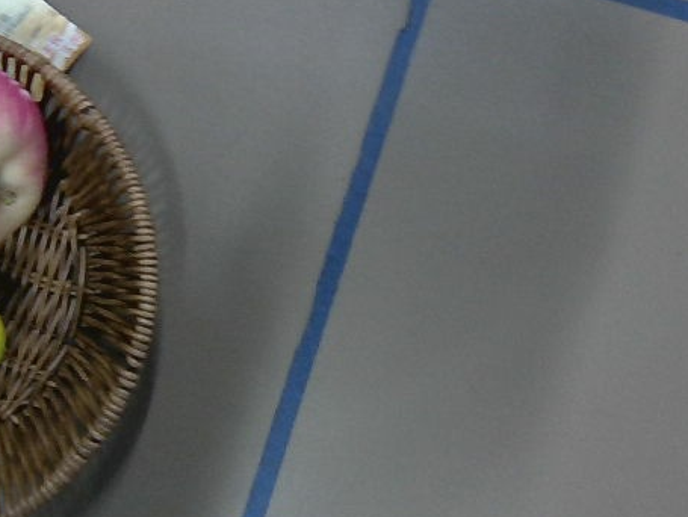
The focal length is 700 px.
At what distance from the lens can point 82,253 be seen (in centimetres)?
32.2

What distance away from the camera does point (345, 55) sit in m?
0.333

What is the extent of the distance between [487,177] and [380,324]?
0.085m

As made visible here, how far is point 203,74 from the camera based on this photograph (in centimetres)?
33.2

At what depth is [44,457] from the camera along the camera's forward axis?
0.958ft

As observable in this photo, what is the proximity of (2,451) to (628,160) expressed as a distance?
315mm

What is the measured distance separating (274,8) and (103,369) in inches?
7.34

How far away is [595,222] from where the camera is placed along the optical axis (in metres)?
0.334

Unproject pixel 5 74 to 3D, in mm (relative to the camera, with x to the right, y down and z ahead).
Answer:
(-138, -75, 276)

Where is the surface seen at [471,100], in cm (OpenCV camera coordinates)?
(6.0, -7.5, 33.4)

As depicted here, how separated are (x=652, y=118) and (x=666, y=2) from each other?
56 mm

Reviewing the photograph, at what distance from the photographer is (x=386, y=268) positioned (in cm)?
33.1

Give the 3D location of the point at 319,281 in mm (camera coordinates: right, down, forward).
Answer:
(-12, 11, 330)

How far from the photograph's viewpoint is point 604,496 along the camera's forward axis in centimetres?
33.0

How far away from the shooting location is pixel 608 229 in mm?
334

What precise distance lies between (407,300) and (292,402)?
7.2 cm

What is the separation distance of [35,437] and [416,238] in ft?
0.640

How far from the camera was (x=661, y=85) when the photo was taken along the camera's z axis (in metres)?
0.336
